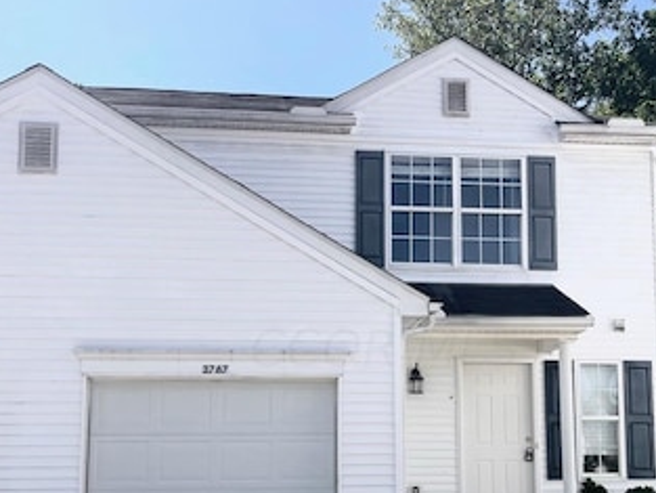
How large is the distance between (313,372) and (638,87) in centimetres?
1625

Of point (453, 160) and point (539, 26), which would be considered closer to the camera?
point (453, 160)

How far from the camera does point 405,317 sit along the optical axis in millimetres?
9702

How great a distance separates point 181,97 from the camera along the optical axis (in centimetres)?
1387

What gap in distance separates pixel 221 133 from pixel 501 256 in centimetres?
426

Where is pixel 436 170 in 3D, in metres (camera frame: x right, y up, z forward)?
(1.55, 1.06, 13.29)

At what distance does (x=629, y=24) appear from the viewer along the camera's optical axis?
26705 millimetres

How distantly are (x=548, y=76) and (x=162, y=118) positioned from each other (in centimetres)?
1642

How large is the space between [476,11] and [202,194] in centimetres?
1957

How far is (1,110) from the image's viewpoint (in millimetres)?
9807

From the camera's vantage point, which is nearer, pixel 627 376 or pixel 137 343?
pixel 137 343

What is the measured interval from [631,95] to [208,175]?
16061mm

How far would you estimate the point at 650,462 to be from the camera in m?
12.7

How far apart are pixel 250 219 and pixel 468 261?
4369mm

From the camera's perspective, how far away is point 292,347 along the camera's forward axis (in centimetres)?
944

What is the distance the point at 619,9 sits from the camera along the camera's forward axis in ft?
89.4

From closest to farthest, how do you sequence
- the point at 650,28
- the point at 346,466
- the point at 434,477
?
the point at 346,466 → the point at 434,477 → the point at 650,28

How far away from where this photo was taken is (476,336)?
38.4ft

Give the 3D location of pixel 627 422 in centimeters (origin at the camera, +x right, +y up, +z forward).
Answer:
(424, -248, 1275)

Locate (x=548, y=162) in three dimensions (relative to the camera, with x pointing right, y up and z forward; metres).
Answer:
(3.16, 1.19, 13.33)

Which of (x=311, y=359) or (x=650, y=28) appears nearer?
(x=311, y=359)

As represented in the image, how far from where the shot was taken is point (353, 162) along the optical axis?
13163 millimetres

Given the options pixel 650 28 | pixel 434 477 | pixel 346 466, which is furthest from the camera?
pixel 650 28
